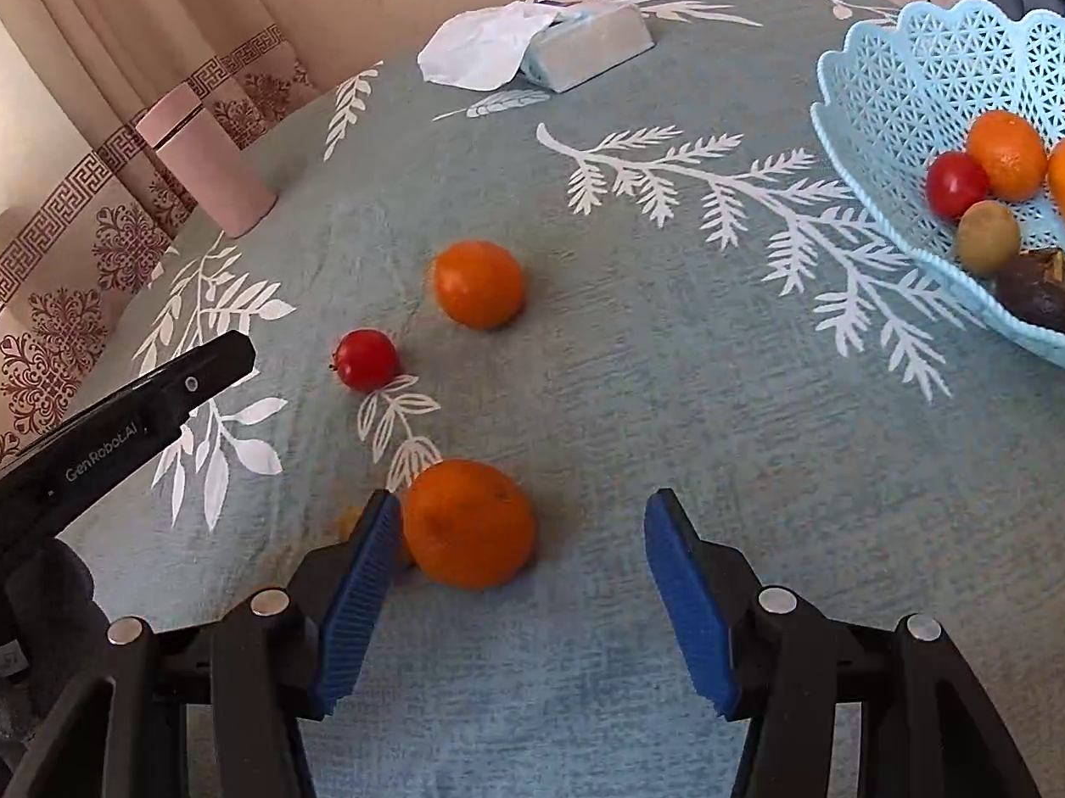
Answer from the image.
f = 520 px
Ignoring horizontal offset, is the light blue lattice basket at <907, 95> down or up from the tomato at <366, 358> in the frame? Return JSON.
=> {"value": "up"}
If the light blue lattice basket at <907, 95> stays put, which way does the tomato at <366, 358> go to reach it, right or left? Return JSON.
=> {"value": "right"}
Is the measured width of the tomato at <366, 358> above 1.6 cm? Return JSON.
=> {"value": true}
